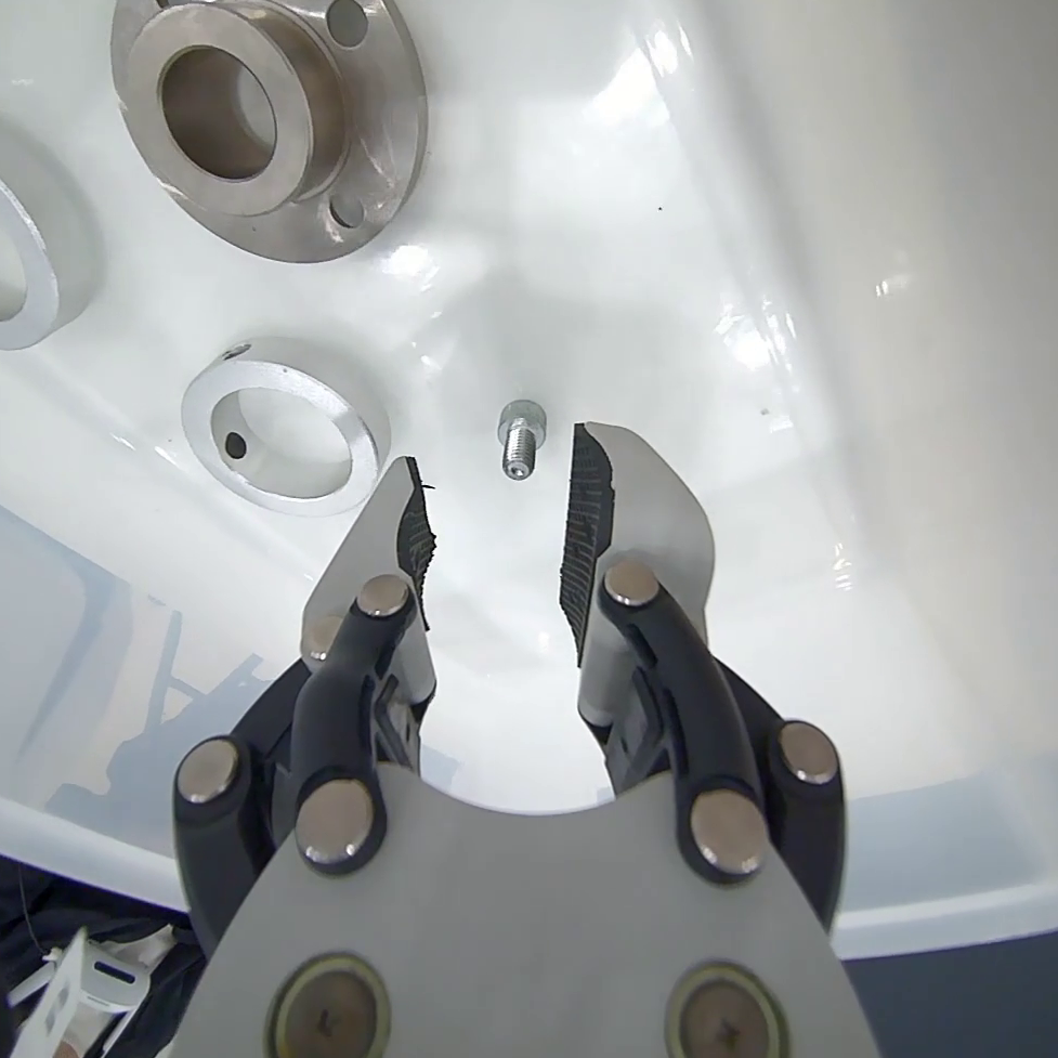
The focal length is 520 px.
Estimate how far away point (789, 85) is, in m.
0.089
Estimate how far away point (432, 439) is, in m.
0.148
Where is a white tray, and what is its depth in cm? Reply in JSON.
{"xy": [953, 351], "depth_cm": 11.9}
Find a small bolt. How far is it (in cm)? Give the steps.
Position in the image: (516, 436)
Edges: (521, 400), (521, 480)
Span in pixels = 480 - 400 = 80 px
Real span: about 2.1 cm
Depth = focal length * real span / span in pixels = 520 * 2.1 / 80 = 13.7 cm
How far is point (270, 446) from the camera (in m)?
0.154
